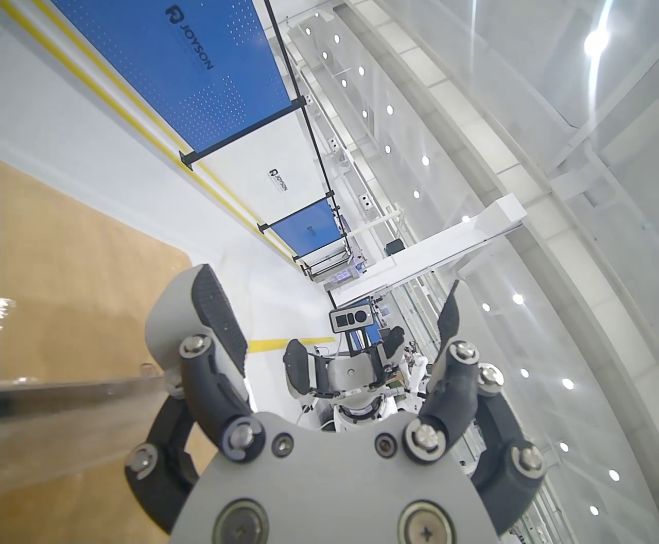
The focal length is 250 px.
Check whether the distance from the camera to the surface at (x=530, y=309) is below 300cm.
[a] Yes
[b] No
[b]
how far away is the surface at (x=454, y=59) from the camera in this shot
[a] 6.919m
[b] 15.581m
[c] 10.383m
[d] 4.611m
[a]
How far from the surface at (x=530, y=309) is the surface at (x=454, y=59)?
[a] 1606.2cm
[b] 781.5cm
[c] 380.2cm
[b]
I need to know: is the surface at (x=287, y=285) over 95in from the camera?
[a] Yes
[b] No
[a]
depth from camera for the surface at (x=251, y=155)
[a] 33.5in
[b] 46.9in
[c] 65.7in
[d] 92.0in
[d]
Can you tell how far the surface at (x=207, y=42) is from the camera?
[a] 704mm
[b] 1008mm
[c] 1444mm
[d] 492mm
[c]
